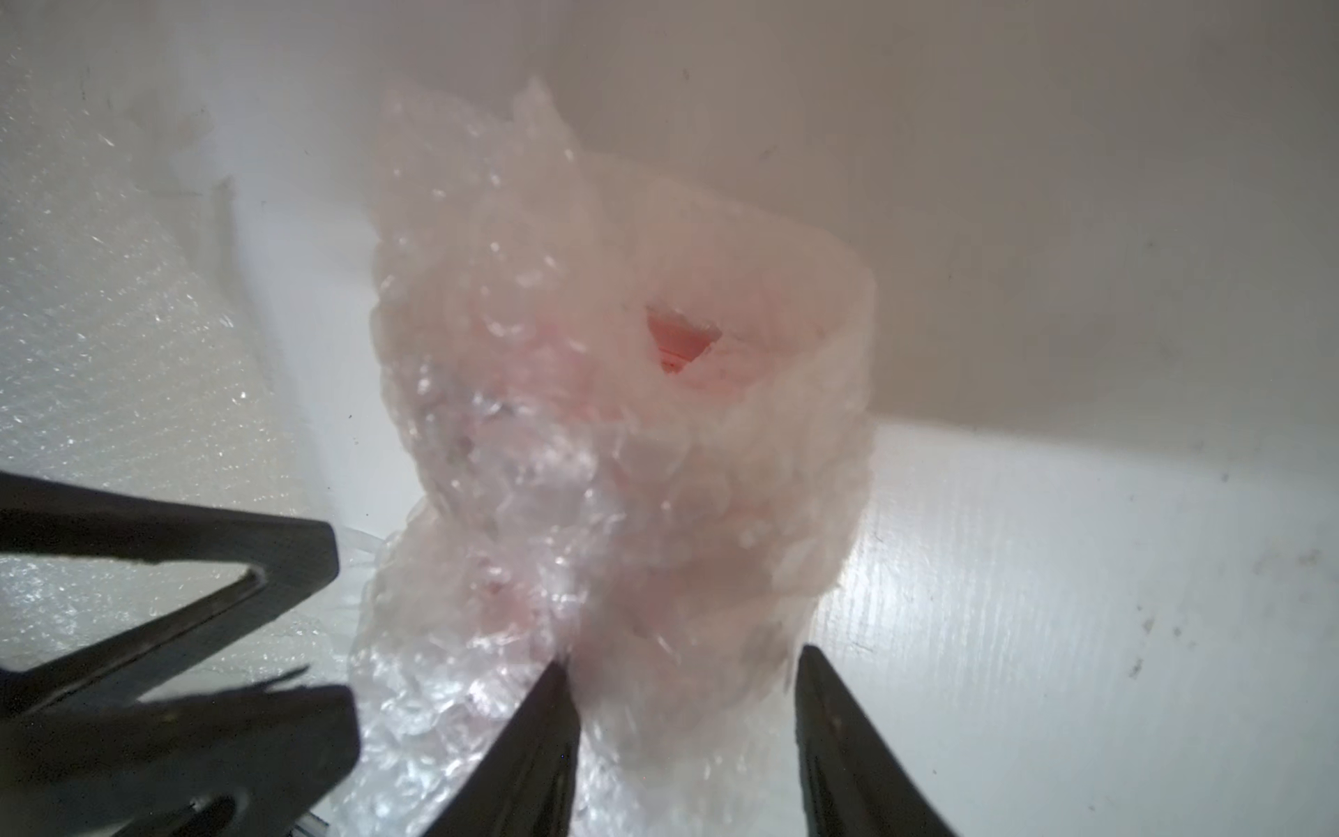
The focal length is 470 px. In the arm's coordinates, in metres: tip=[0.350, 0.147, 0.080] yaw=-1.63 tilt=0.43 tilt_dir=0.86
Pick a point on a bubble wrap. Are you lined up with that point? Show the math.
Bubble wrap: at (137, 402)
Spot straight below the gripper: (747, 532)
Offset right in the picture ≈ -0.363 m
Offset up in the picture ≈ 0.016 m
Picture right, in the arm's axes = (cos(yaw), sin(yaw)) = (cos(-1.63), sin(-1.63)) = (-0.059, -0.998)
Picture up, in the arm's axes = (-sin(yaw), cos(yaw)) = (0.998, -0.059)
Move = offset right * picture right + offset up * picture up = -0.363 * (-0.059, -0.998) + 0.016 * (0.998, -0.059) = (0.037, 0.361) m
New position = tip + move = (0.350, 0.147) + (0.037, 0.361) = (0.387, 0.508) m
Distance to move = sqrt(0.037^2 + 0.361^2) = 0.363 m
Lined up (within 0.02 m)? 0.363 >= 0.02, so no
